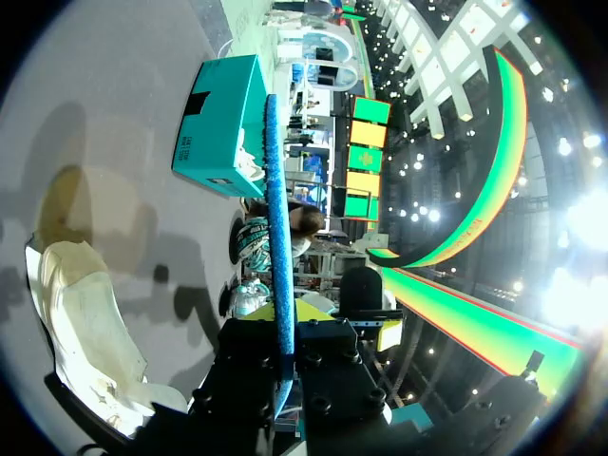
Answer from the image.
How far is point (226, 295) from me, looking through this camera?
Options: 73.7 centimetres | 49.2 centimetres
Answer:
73.7 centimetres
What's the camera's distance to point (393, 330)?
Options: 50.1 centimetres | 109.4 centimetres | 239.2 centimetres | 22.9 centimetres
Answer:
22.9 centimetres
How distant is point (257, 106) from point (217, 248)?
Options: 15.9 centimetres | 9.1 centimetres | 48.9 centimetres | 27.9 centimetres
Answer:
48.9 centimetres
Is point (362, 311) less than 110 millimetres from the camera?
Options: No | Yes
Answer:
No
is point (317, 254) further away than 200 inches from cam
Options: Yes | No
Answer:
No
